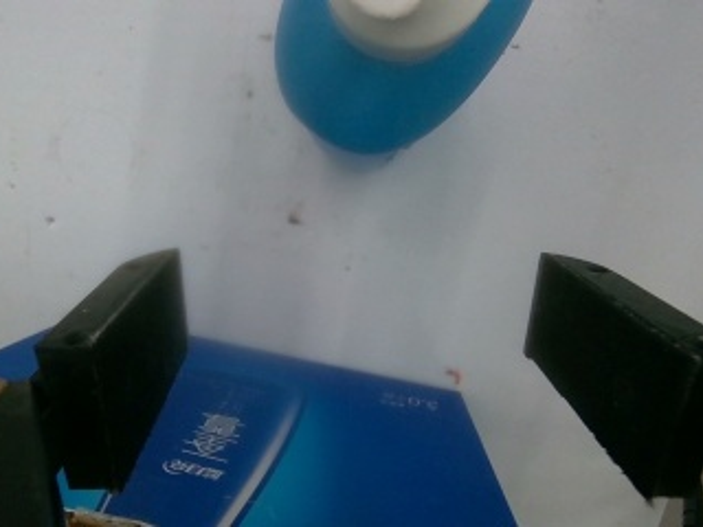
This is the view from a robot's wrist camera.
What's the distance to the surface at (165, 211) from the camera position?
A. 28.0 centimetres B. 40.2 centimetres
A. 28.0 centimetres
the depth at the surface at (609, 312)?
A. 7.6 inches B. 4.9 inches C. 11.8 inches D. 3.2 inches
D. 3.2 inches
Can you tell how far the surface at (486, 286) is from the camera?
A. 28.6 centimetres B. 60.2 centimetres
A. 28.6 centimetres
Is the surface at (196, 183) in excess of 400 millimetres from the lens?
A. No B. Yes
A. No
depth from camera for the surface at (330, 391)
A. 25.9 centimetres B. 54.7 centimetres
A. 25.9 centimetres
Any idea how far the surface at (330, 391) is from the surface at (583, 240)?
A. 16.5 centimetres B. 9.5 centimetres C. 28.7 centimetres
A. 16.5 centimetres
